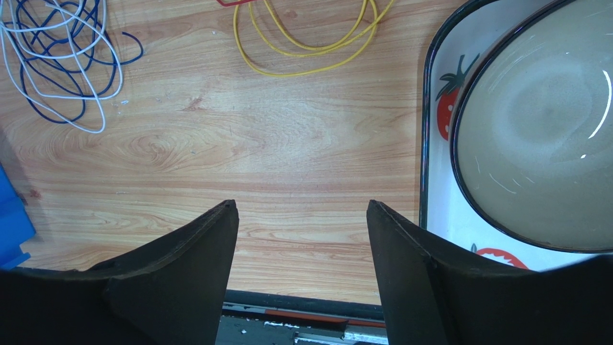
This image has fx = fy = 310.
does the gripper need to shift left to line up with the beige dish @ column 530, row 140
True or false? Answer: false
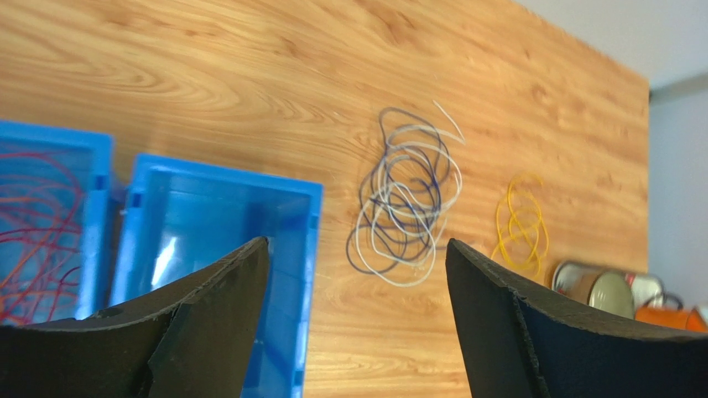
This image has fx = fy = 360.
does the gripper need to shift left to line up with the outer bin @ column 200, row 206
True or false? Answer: true
